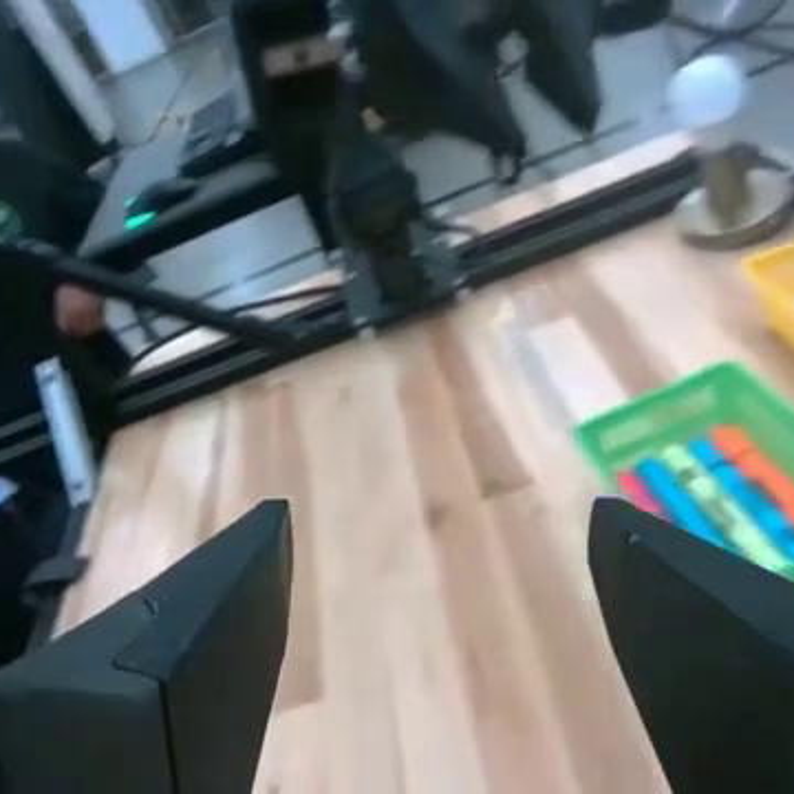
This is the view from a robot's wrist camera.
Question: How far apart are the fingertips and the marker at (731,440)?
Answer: 16.1 inches

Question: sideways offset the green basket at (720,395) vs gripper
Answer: right: 8.3 inches

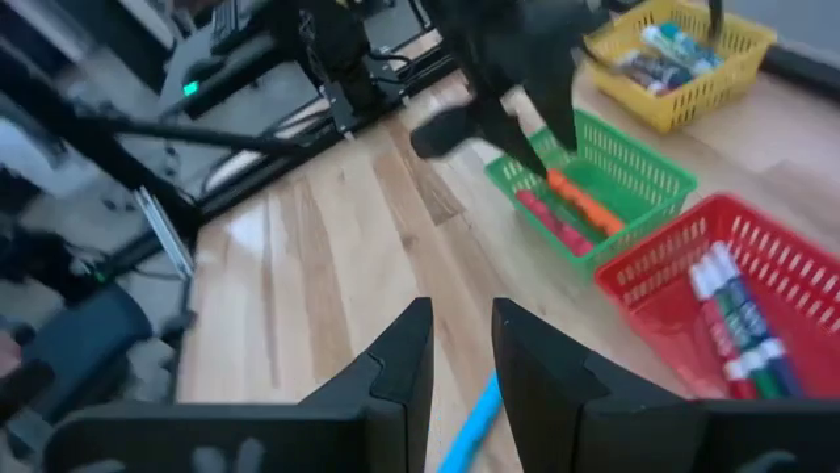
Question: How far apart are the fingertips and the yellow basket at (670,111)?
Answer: 15.2 inches

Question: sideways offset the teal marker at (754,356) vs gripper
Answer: right: 7.9 inches

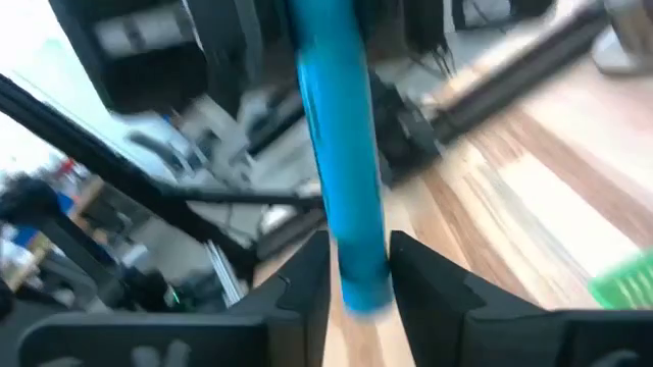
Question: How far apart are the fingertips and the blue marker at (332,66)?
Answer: 2.2 inches

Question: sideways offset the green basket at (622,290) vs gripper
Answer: right: 7.8 inches

